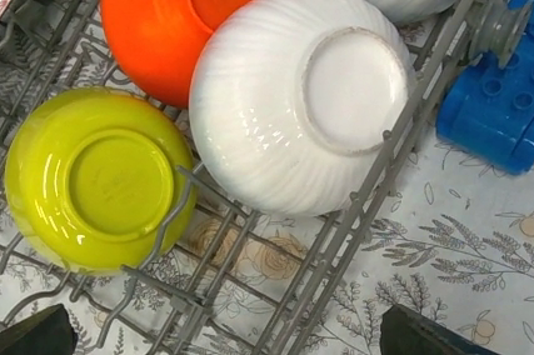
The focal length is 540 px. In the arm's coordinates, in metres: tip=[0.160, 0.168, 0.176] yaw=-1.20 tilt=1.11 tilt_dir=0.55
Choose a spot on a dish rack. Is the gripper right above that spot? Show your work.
Dish rack: at (48, 50)
Where the gripper would land: (330, 340)
Offset right in the picture: about -0.203 m
Offset up in the picture: about 0.221 m
Picture right, in the arm's axes = (cos(yaw), sin(yaw)) = (cos(-1.20), sin(-1.20)) = (0.362, -0.932)
Picture up, in the arm's axes = (-sin(yaw), cos(yaw)) = (0.932, 0.362)
Move = offset right * picture right + offset up * picture up = -0.203 * (0.362, -0.932) + 0.221 * (0.932, 0.362) = (0.132, 0.269) m
New position = tip + move = (0.160, 0.168) + (0.132, 0.269) = (0.292, 0.437) m
Length of the move = sqrt(0.132^2 + 0.269^2) = 0.300 m
Lined up (within 0.02 m)? 0.300 >= 0.02, so no
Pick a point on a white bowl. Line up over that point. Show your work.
White bowl: at (305, 73)
Where the gripper would land: (330, 340)
Offset right in the picture: about 0.012 m, ignoring height (the point only appears left of the landing spot because of the viewpoint)
Offset up in the picture: about 0.108 m
Picture right, in the arm's axes = (cos(yaw), sin(yaw)) = (cos(-1.20), sin(-1.20)) = (0.362, -0.932)
Picture up, in the arm's axes = (-sin(yaw), cos(yaw)) = (0.932, 0.362)
Move = offset right * picture right + offset up * picture up = 0.012 * (0.362, -0.932) + 0.108 * (0.932, 0.362) = (0.105, 0.028) m
New position = tip + move = (0.160, 0.168) + (0.105, 0.028) = (0.265, 0.196) m
Length of the move = sqrt(0.105^2 + 0.028^2) = 0.109 m
Lined up before moving (within 0.02 m)? 0.109 >= 0.02, so no
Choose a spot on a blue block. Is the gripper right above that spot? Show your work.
Blue block: at (504, 108)
Where the gripper would land: (330, 340)
Offset right in the picture: about 0.097 m
Offset up in the picture: about 0.111 m
Picture right, in the arm's axes = (cos(yaw), sin(yaw)) = (cos(-1.20), sin(-1.20)) = (0.362, -0.932)
Picture up, in the arm's axes = (-sin(yaw), cos(yaw)) = (0.932, 0.362)
Move = offset right * picture right + offset up * picture up = 0.097 * (0.362, -0.932) + 0.111 * (0.932, 0.362) = (0.139, -0.050) m
New position = tip + move = (0.160, 0.168) + (0.139, -0.050) = (0.299, 0.118) m
Length of the move = sqrt(0.139^2 + (-0.050)^2) = 0.148 m
Lined up (within 0.02 m)? 0.148 >= 0.02, so no
